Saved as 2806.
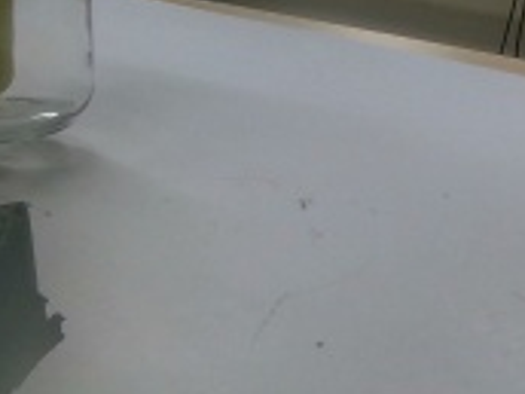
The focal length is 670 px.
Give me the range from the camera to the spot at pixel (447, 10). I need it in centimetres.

150.5 cm

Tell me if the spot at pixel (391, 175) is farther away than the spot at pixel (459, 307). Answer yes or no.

yes

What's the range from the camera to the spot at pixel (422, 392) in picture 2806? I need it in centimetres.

19.1 cm

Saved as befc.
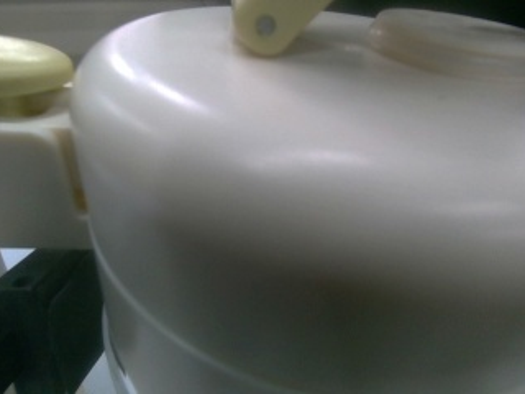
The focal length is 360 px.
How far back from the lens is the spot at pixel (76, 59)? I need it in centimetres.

122.8 cm

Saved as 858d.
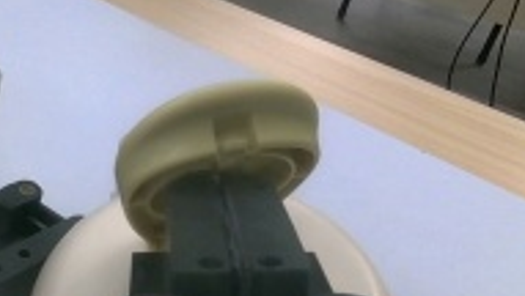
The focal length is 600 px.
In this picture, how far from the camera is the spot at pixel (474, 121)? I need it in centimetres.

42.0 cm

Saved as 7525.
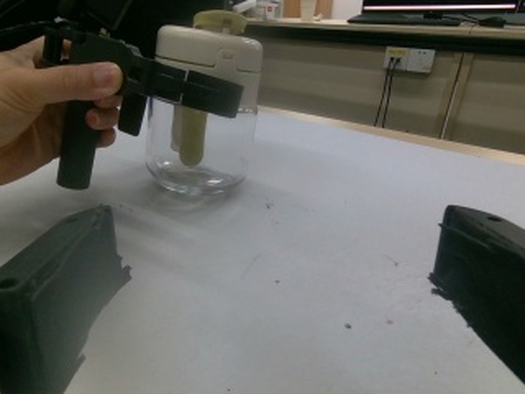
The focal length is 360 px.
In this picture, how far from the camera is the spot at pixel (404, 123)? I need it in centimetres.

146.5 cm

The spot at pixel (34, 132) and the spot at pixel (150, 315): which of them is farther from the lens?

the spot at pixel (34, 132)

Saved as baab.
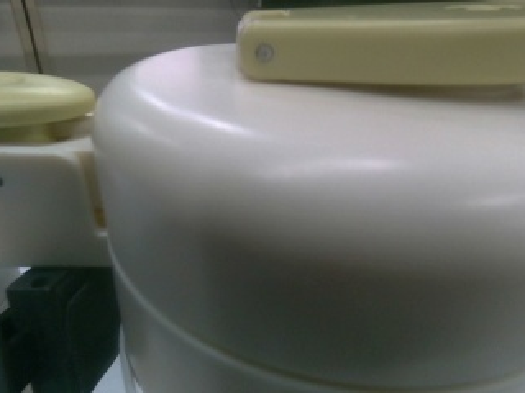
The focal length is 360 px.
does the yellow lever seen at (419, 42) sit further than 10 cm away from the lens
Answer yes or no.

no

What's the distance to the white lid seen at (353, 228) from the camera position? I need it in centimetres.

4.3 cm

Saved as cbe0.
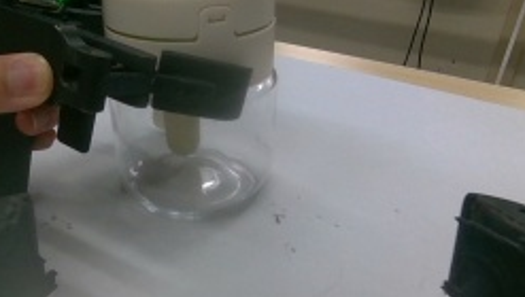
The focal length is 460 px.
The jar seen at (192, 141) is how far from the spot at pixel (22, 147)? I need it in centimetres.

7.6 cm

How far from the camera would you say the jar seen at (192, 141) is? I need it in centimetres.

21.1 cm

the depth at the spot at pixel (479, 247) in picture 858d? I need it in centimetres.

30.1 cm

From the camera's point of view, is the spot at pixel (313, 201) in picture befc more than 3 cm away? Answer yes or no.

yes

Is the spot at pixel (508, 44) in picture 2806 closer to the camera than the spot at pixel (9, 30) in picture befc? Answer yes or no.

no

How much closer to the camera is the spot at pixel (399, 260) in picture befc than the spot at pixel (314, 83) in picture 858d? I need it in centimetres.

39.3 cm

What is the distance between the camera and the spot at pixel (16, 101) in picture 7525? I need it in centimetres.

18.9 cm

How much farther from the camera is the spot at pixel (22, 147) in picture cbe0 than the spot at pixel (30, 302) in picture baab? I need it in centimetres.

13.1 cm

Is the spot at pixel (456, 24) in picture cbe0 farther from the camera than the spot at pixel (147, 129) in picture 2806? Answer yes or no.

yes

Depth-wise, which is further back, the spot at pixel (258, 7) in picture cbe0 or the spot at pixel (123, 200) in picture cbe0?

the spot at pixel (123, 200) in picture cbe0

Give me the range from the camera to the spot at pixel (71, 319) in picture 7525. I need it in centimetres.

6.7 cm

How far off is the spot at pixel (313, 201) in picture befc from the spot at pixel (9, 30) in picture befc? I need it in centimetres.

138.6 cm

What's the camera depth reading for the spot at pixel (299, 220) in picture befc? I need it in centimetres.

4.1 cm

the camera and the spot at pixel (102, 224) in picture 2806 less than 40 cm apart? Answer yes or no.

yes

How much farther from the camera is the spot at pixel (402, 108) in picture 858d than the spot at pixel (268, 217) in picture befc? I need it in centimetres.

38.1 cm

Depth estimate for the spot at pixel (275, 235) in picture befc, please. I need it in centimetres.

4.2 cm

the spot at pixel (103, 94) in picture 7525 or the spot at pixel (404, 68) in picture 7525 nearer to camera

the spot at pixel (103, 94) in picture 7525

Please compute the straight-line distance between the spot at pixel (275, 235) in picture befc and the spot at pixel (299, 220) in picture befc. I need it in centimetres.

0.3 cm

